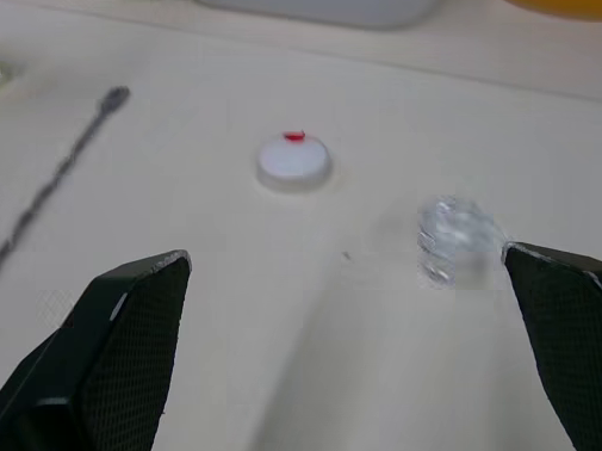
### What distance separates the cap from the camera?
The cap sits about 247 mm away.

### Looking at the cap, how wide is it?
Around 40 mm across.

